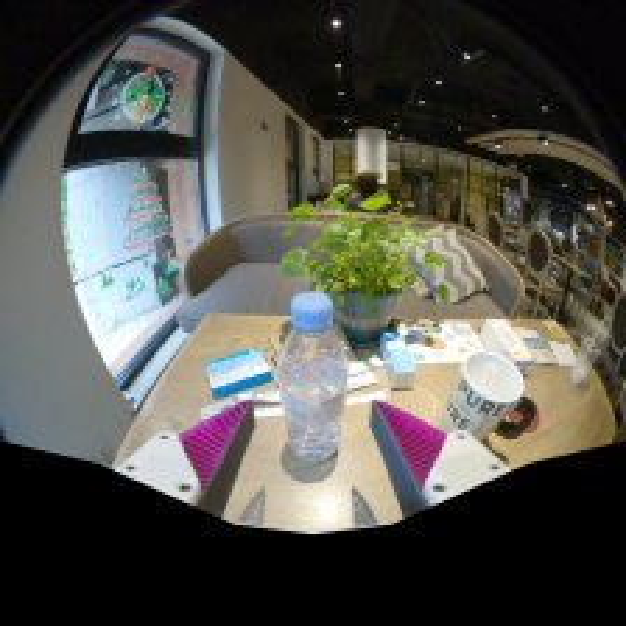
the wooden table located at column 197, row 359 depth estimate: 44.6 cm
grey sofa (x, y): column 238, row 266
the spot at column 180, row 222 range from camera: 125.6 cm
distance camera to the leafy potted plant located at column 364, row 258: 39.7 cm
estimated 3D distance, the blue packet located at column 238, row 370 to the spot at column 303, row 115: 460.3 cm
